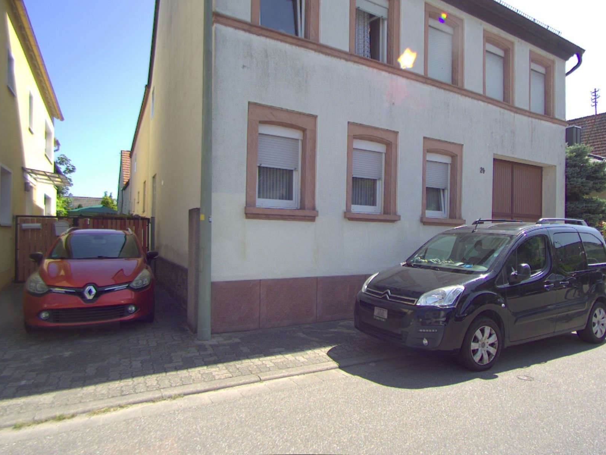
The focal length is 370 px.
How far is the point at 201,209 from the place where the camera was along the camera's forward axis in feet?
17.3

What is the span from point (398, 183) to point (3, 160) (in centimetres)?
897

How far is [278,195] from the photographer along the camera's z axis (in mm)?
6699

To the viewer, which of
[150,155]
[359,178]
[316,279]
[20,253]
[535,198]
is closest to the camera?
[316,279]

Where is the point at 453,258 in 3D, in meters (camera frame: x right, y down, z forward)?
(2.63, 0.51, 6.50)

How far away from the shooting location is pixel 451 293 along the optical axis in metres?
4.20

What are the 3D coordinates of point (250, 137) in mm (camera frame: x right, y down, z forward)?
(-828, -1368, 5957)

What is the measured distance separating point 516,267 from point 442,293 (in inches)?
45.4

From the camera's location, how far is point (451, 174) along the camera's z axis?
828 centimetres

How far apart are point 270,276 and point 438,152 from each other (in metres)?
4.75

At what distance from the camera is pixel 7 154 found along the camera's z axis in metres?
9.11

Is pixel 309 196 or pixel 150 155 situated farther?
pixel 150 155

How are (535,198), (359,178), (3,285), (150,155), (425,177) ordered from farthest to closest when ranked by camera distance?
(150,155), (535,198), (3,285), (425,177), (359,178)

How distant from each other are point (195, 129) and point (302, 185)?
204cm

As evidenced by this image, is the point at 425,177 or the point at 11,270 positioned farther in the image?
the point at 11,270

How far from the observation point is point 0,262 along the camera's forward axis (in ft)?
28.3

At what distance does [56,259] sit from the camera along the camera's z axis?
5.57 meters

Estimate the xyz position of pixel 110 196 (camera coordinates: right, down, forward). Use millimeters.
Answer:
(-24120, -3652, 47090)

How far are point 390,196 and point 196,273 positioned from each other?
13.2 ft

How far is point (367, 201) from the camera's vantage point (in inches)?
304

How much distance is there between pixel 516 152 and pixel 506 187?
0.88 m

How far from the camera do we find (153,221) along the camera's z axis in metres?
11.4
